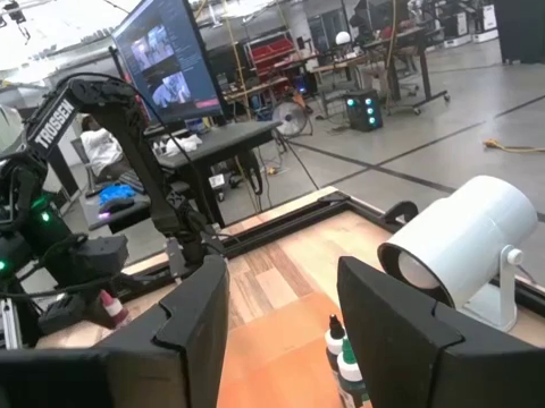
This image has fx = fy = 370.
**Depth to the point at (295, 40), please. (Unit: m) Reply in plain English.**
From the lens, the point at (295, 40) is about 4.94 m away.

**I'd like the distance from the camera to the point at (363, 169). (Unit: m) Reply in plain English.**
The camera's distance to the point at (363, 169) comes out to 3.68 m.

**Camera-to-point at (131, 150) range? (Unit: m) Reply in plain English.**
The camera sees the point at (131, 150) at a depth of 0.66 m.

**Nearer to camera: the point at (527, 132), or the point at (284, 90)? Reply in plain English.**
Out of the point at (527, 132) and the point at (284, 90), closest to the camera is the point at (527, 132).

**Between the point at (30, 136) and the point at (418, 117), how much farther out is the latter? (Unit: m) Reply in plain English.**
Depth-wise, the point at (418, 117) exceeds the point at (30, 136) by 4.34 m.

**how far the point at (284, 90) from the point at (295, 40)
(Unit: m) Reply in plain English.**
Taking depth into account, the point at (284, 90) and the point at (295, 40) are 0.65 m apart.

